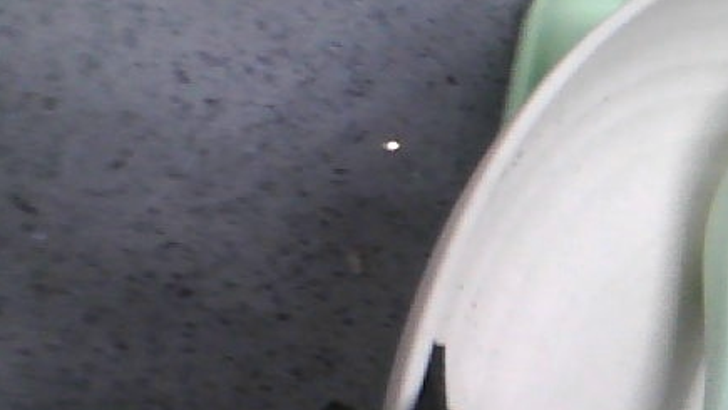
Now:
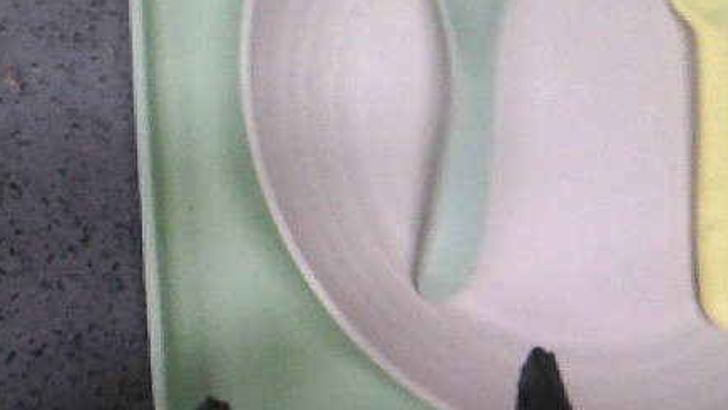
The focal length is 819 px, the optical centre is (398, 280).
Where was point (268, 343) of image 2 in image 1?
out of view
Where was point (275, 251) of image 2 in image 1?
out of view
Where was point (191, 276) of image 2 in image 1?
out of view
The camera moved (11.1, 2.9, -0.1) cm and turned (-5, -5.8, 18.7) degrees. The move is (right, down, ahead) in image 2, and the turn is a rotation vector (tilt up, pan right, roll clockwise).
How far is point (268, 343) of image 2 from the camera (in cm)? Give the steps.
In image 1: out of view, so can't triangulate
Estimated depth ≈ 23.2 cm
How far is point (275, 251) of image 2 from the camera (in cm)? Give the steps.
In image 1: out of view, so can't triangulate
Estimated depth ≈ 23.7 cm
